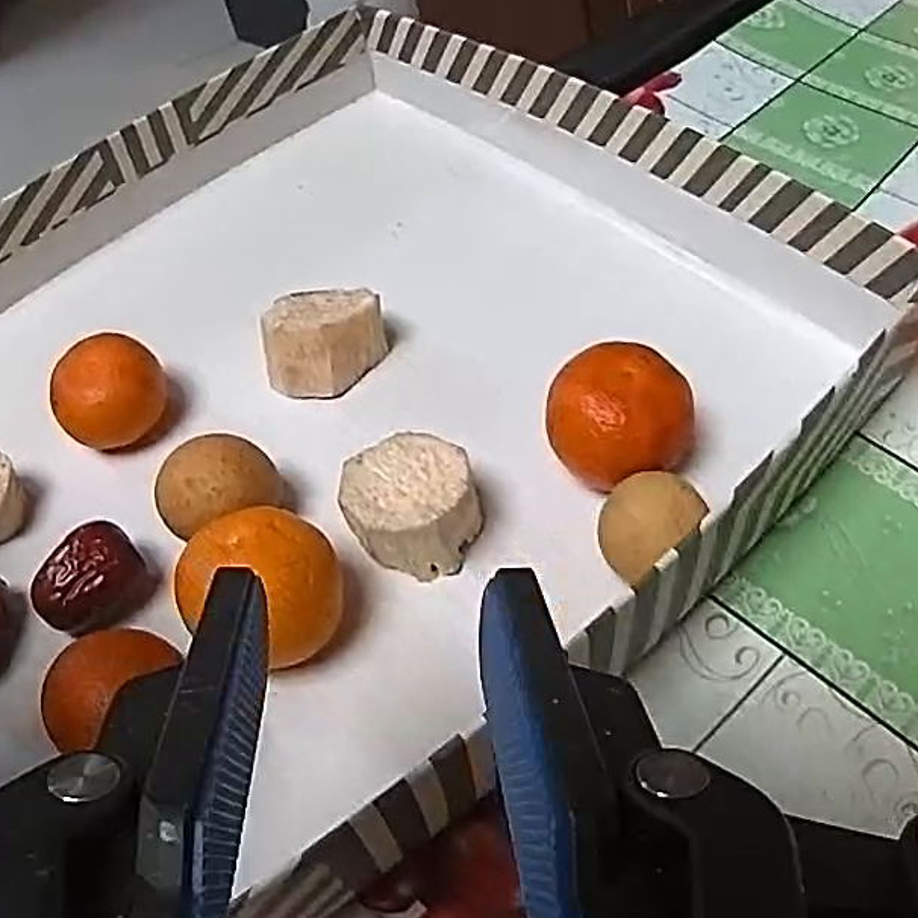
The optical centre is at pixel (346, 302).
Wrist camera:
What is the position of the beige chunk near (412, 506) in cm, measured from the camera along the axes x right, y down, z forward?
1.1, 2.9, 19.0

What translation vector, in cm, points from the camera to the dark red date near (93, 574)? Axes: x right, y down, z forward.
-5.9, 4.7, 19.9

